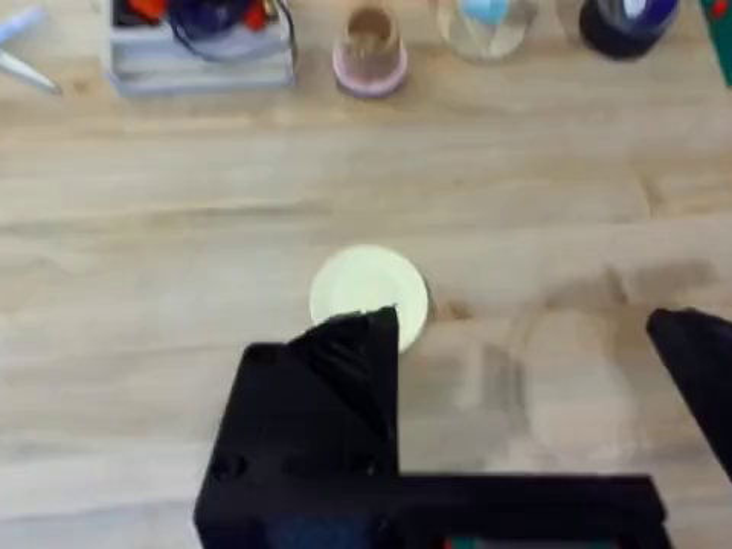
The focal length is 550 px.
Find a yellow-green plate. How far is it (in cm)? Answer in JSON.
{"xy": [369, 287], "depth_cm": 55.1}
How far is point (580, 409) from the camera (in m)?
0.543
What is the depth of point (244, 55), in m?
0.560
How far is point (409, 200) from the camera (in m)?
0.578
